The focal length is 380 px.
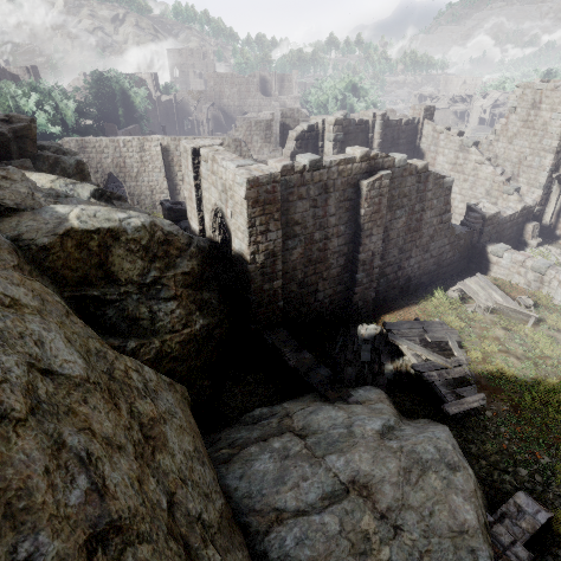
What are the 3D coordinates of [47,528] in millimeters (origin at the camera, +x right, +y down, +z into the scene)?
(-2361, 2519, 4022)

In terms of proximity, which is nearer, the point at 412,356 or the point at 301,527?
the point at 301,527

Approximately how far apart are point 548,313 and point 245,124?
108 ft

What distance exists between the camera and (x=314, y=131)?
23.4 meters

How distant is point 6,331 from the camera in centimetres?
536

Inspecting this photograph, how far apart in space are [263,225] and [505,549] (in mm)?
10332

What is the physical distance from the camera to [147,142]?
103 feet

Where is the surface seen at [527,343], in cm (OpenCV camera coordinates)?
(1028, 261, 1540)

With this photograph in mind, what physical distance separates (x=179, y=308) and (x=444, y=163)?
78.3 ft

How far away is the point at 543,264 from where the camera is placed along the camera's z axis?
18536mm

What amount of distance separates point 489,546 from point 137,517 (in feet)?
23.9

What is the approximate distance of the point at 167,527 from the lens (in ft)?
18.6

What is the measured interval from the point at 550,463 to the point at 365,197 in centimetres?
1024

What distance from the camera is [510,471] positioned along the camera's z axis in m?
10.4

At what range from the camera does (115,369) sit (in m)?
7.29

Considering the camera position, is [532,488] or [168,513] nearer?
[168,513]

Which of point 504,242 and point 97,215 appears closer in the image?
point 97,215

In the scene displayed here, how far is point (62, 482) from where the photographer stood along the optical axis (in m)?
4.55

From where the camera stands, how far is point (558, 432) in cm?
1135

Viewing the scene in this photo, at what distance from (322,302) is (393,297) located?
4.77m

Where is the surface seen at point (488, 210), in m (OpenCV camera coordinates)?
(11.73, -4.00, 20.80)

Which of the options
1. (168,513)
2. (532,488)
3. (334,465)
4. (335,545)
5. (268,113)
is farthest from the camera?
(268,113)

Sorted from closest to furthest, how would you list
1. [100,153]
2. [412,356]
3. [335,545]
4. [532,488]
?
[335,545] < [532,488] < [412,356] < [100,153]
